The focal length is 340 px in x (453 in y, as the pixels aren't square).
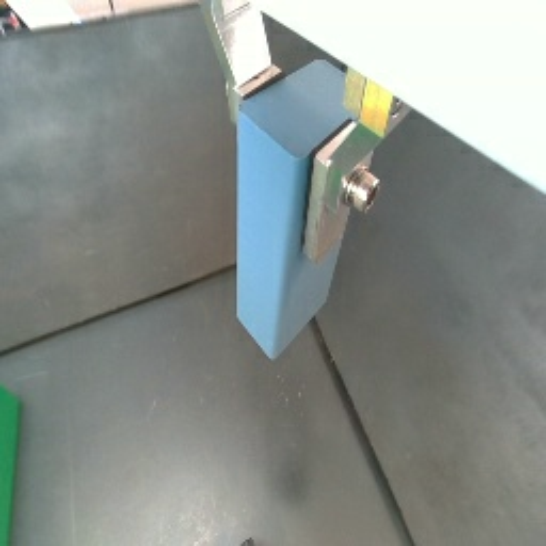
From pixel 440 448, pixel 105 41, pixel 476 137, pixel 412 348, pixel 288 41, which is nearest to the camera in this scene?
pixel 476 137

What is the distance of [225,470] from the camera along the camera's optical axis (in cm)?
29.1

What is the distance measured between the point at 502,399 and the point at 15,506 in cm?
38.6

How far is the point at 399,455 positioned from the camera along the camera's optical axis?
27.6 cm

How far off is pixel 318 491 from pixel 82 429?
21.7cm

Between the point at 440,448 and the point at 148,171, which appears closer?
the point at 440,448

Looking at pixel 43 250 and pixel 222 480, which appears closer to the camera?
pixel 222 480

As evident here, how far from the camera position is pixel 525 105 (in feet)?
0.191

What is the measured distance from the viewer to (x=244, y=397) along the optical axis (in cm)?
32.1

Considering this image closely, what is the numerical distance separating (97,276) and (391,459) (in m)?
0.310

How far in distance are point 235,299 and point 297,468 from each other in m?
0.146

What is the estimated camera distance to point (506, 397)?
23.9 cm

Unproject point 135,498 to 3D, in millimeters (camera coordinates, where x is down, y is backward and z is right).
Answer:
(141, -278, -110)

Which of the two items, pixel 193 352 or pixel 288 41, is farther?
pixel 288 41

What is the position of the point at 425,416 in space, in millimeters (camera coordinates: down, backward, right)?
(86, -269, 129)

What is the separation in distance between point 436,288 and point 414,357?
0.047 metres

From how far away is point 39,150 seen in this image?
314 millimetres

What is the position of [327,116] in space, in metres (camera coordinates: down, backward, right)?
(-0.045, -0.126, 0.023)

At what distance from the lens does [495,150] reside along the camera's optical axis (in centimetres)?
6.4

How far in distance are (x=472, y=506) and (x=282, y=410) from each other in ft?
0.516

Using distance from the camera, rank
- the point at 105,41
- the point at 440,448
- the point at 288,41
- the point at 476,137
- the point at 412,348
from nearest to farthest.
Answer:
the point at 476,137 → the point at 440,448 → the point at 412,348 → the point at 105,41 → the point at 288,41

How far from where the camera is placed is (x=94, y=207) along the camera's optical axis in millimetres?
334

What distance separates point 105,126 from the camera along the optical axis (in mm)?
327
